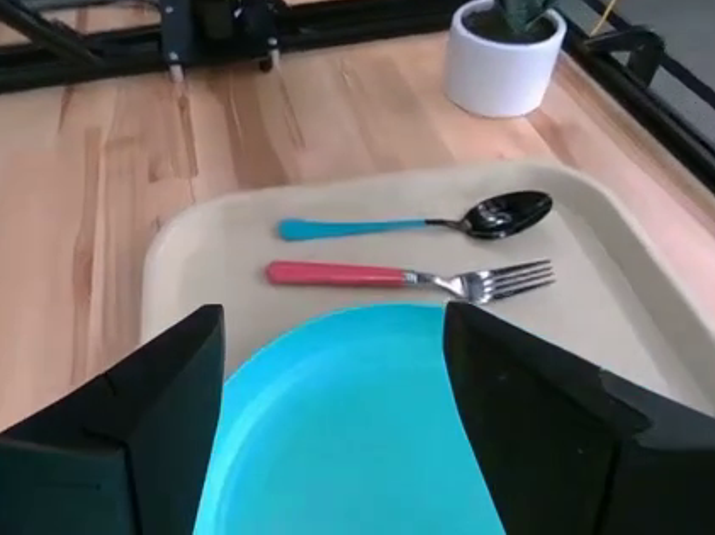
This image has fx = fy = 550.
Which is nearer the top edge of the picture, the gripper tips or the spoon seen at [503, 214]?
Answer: The spoon seen at [503, 214] is nearer the top of the picture than the gripper tips.
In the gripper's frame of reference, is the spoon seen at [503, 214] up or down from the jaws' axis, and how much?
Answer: Move the gripper 79 mm down.
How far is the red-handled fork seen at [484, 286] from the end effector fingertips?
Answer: Roughly 297 mm.
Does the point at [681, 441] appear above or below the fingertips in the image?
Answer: In the image, the point at [681, 441] is below the fingertips.
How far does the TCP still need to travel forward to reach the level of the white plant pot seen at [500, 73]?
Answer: Around 403 mm to go.
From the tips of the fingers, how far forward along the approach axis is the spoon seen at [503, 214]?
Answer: I'd say 293 mm.
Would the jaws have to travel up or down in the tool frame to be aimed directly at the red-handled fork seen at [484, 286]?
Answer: It's down in the gripper's frame.
